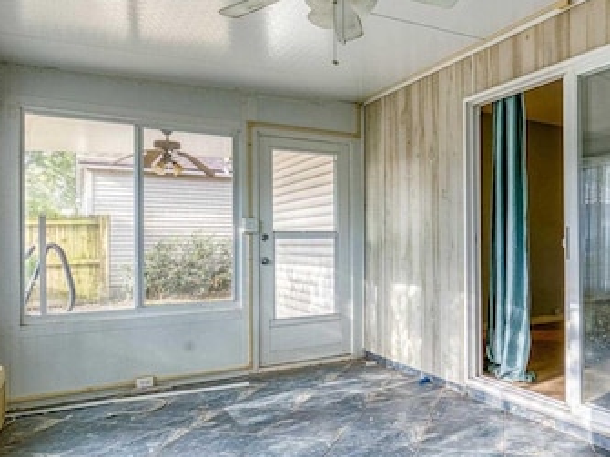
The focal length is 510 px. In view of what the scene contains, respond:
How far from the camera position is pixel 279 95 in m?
4.56

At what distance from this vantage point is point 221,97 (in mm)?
4408

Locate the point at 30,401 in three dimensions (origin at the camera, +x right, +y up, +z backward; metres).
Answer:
(-1.81, -1.18, -3.86)

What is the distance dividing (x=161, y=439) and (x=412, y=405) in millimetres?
1533

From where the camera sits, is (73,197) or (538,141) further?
(538,141)

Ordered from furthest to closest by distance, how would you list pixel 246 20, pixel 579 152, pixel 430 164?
pixel 430 164
pixel 246 20
pixel 579 152

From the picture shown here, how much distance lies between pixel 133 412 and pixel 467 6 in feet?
10.7

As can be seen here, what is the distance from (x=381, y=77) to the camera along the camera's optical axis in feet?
13.3

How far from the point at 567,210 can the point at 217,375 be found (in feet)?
9.87

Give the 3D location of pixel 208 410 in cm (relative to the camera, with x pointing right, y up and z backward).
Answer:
(-59, -120, -350)

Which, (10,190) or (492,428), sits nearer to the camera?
(492,428)

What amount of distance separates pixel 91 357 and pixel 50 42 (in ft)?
7.09

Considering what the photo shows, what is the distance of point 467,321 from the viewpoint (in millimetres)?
3425

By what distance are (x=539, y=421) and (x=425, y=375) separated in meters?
1.11

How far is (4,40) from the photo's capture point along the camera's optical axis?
3.57 metres

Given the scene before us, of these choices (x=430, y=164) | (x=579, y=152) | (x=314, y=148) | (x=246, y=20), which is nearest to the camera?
(x=579, y=152)

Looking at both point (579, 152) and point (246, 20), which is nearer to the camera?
point (579, 152)

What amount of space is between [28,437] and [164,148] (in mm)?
2158

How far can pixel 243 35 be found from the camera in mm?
3270

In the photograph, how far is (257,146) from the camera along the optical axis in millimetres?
4482

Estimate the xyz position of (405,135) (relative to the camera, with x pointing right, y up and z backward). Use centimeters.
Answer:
(86, 78, -416)

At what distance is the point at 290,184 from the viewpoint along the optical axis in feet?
15.2

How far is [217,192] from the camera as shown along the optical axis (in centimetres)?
441
